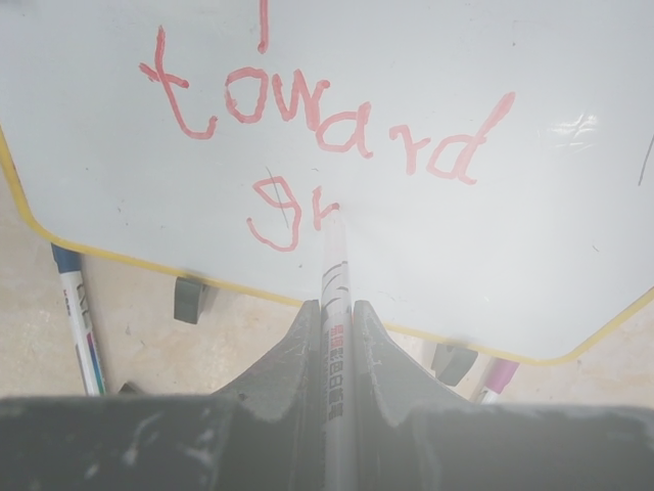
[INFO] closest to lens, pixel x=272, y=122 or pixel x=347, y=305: pixel x=347, y=305
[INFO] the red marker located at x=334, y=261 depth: 6in
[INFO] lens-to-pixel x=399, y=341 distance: 10in
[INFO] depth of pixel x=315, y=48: 6in
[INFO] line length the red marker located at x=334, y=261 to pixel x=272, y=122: 2in
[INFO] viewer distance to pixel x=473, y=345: 9in
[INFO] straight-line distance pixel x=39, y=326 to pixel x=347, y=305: 8in
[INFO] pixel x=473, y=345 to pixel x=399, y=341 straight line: 2in
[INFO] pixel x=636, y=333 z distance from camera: 11in
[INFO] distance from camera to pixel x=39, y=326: 10in
